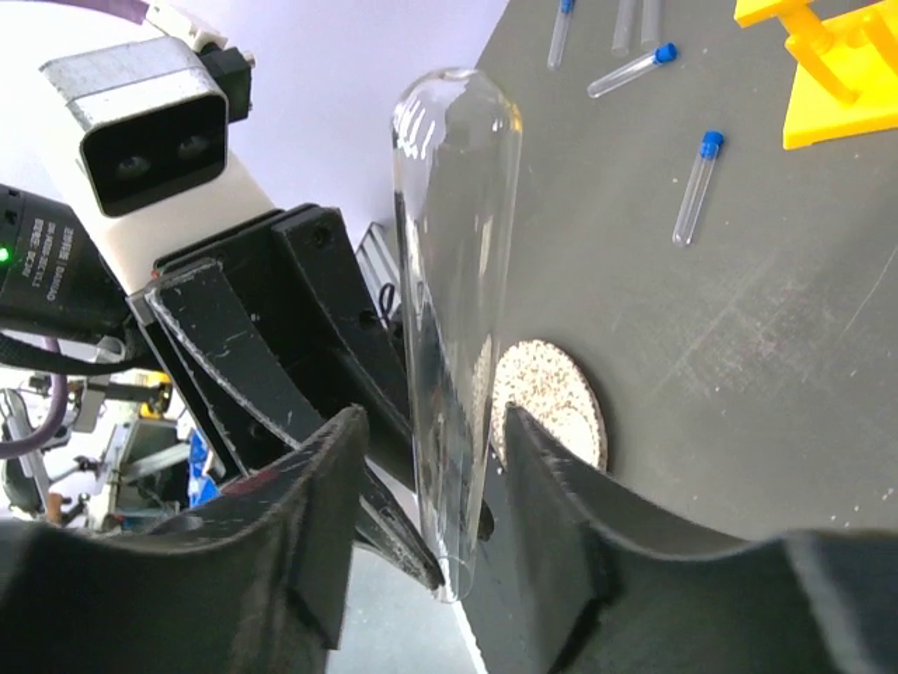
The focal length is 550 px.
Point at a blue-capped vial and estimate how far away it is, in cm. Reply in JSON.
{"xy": [665, 52], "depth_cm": 44.9}
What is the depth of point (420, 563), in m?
0.165
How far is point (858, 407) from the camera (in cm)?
29.7
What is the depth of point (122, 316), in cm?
23.2
